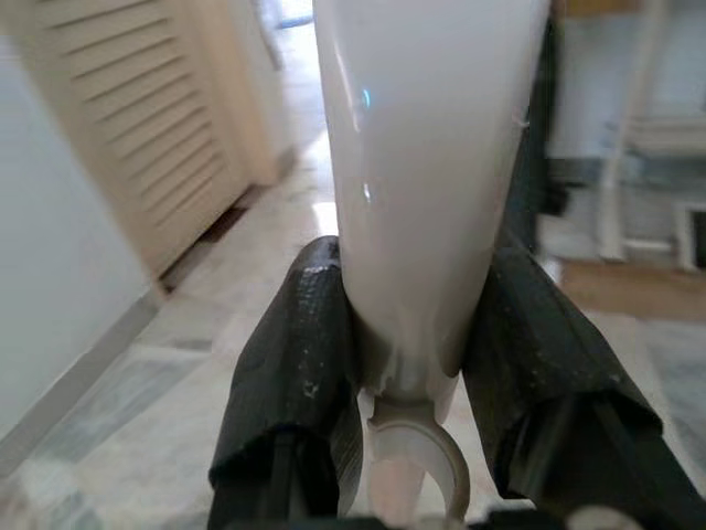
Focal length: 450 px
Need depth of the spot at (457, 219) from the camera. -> 57 mm
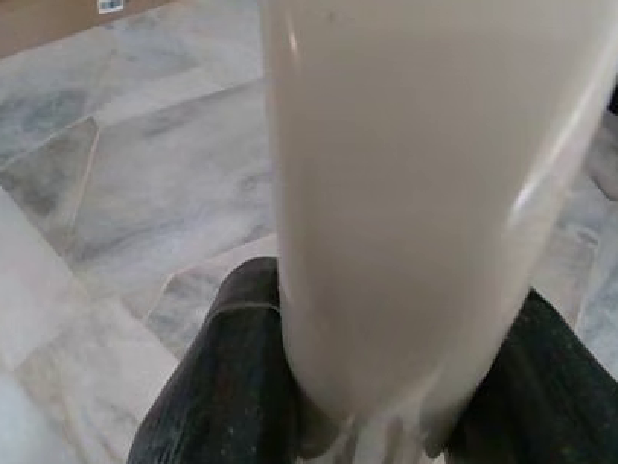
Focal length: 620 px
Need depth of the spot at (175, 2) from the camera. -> 1165 mm
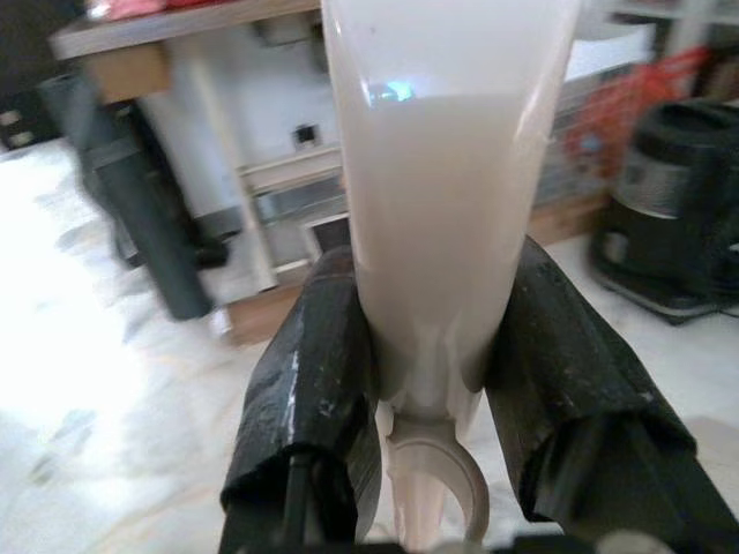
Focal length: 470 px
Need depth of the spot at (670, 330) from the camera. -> 982 mm
